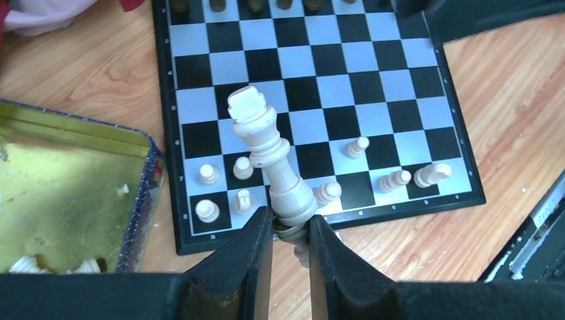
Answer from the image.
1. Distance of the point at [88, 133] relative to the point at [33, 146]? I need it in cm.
5.4 cm.
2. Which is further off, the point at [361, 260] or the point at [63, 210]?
The point at [63, 210].
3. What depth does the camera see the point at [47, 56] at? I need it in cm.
32.5 cm.
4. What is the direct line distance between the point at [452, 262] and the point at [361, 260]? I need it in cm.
27.9 cm.
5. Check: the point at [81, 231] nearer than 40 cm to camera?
Yes.
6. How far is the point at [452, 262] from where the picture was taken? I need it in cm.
32.0 cm.
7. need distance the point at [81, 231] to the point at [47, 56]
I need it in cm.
16.4 cm.
